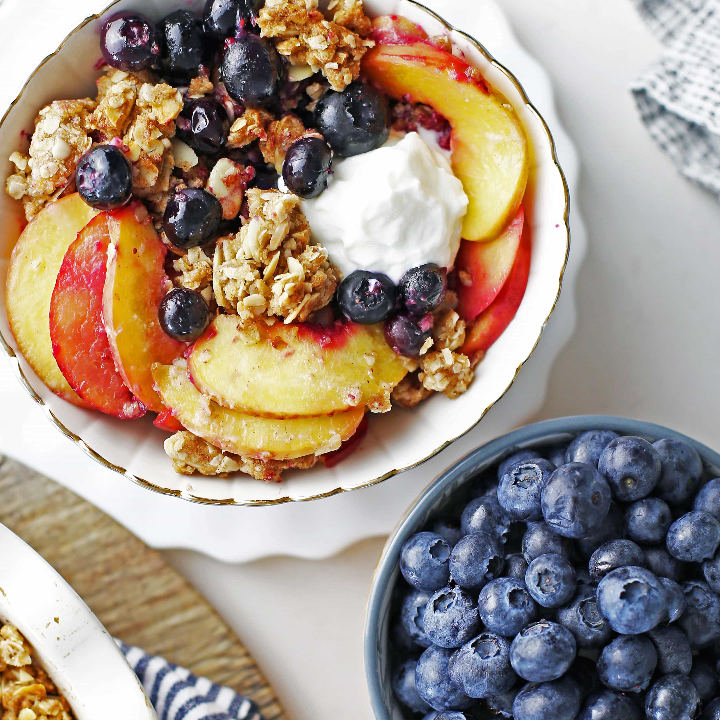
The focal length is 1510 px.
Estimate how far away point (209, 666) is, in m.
0.441
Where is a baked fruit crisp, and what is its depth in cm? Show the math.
Position in the image: (269, 227)
Endpoints: (6, 306), (527, 149)
Apparent size = √((527 − 6)² + (306 − 149)²) = 544 px
Real size ≈ 13.9 cm
Depth = focal length × real size ÷ apparent size = 1510 × 13.9 ÷ 544 = 38.6 cm
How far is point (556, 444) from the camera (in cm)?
39.2
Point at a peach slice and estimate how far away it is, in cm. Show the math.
Position in the image: (295, 369)
Endpoints: (190, 366), (407, 369)
Apparent size = √((407 − 190)² + (369 − 366)²) = 217 px
Real size ≈ 5.5 cm
Depth = focal length × real size ÷ apparent size = 1510 × 5.5 ÷ 217 = 38.3 cm
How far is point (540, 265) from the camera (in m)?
0.395
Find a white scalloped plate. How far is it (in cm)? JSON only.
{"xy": [142, 444], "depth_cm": 40.1}
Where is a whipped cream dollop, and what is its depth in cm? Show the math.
Position in the image: (390, 209)
Endpoints: (312, 233), (462, 188)
Apparent size = √((462 − 312)² + (233 − 188)²) = 157 px
Real size ≈ 4.0 cm
Depth = focal length × real size ÷ apparent size = 1510 × 4.0 ÷ 157 = 38.5 cm
